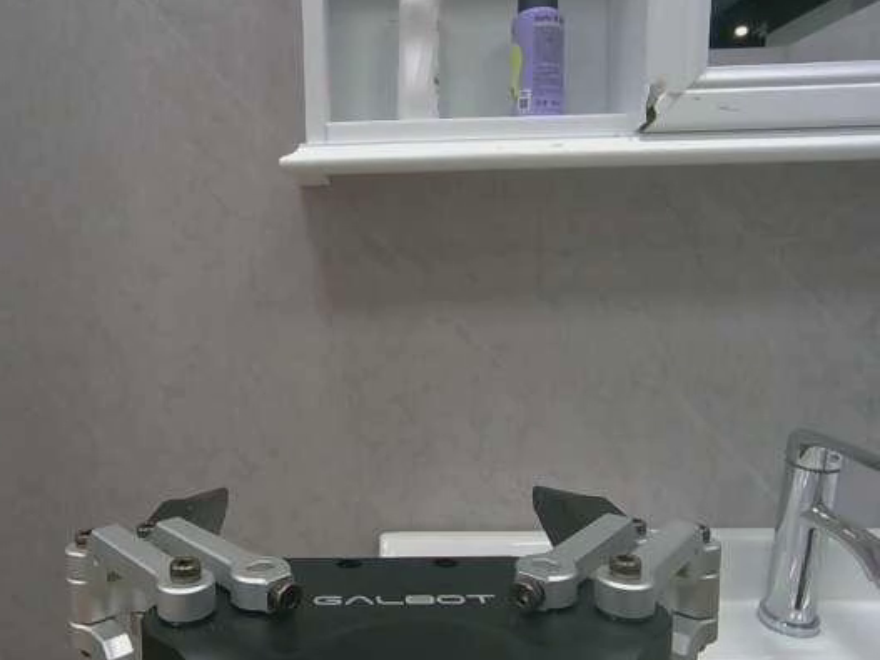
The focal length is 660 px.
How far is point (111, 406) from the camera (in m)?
0.706
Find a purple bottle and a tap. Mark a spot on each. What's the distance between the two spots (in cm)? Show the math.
Purple bottle: at (540, 24), depth ~ 55.5 cm
Tap: at (815, 456), depth ~ 58.0 cm
Difference in the image plane ~ 45.0 cm
Depth difference = 58.0 - 55.5 = 2.5 cm
Distance = sqrt(difference in the image plane**2 + depth difference**2) = sqrt(45.0**2 + 2.5**2) = 45.1 cm
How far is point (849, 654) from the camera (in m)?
0.594
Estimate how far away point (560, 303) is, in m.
0.663
